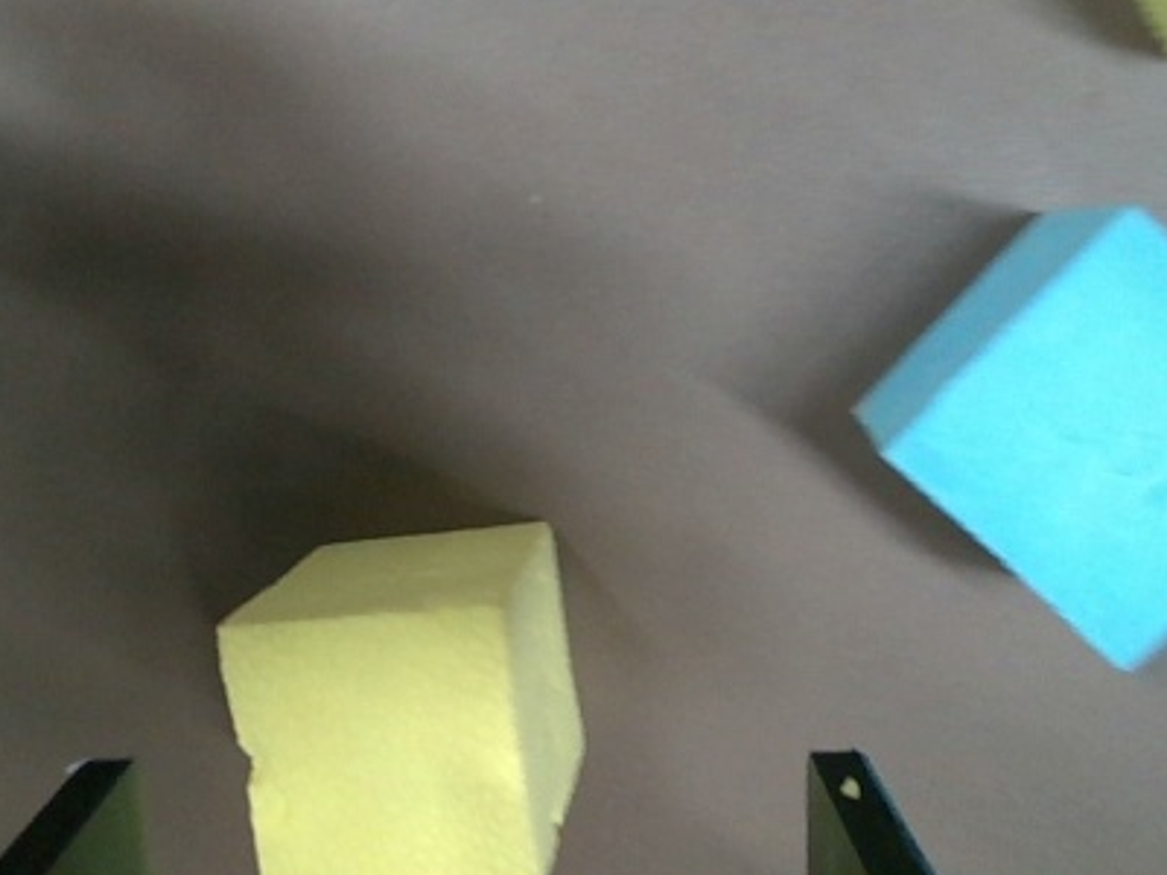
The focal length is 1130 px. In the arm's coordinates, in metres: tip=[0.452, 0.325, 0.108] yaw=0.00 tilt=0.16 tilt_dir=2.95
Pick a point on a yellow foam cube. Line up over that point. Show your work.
Yellow foam cube: pixel (401, 675)
Where the gripper would land: (548, 629)
Error right in the image ≈ -0.024 m
Error up in the image ≈ -0.002 m
Image right, in the arm's axes = (cos(yaw), sin(yaw)) = (cos(0.00), sin(0.00)) = (1.000, 0.000)
Image up, in the arm's axes = (-sin(yaw), cos(yaw)) = (0.000, 1.000)
Move = error right × image right + error up × image up = -0.024 × (1.000, 0.000) + (-0.002) × (0.000, 1.000) = (-0.024, -0.002) m
Target = tip + move = (0.452, 0.325) + (-0.024, -0.002) = (0.428, 0.323) m
Length of the move = √((-0.024)² + (-0.002)²) = 0.024 m
Already lined up (within 0.02 m)? 0.024 ≥ 0.02, so no
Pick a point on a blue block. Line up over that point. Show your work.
Blue block: pixel (1101, 412)
Where the gripper would land: (548, 629)
Error right in the image ≈ 0.101 m
Error up in the image ≈ 0.047 m
Image right, in the arm's axes = (cos(yaw), sin(yaw)) = (cos(0.00), sin(0.00)) = (1.000, 0.000)
Image up, in the arm's axes = (-sin(yaw), cos(yaw)) = (0.000, 1.000)
Move = error right × image right + error up × image up = 0.101 × (1.000, 0.000) + 0.047 × (0.000, 1.000) = (0.101, 0.047) m
Target = tip + move = (0.452, 0.325) + (0.101, 0.047) = (0.553, 0.372) m
Length of the move = √(0.101² + 0.047²) = 0.111 m
Already lined up (within 0.02 m)? 0.111 ≥ 0.02, so no
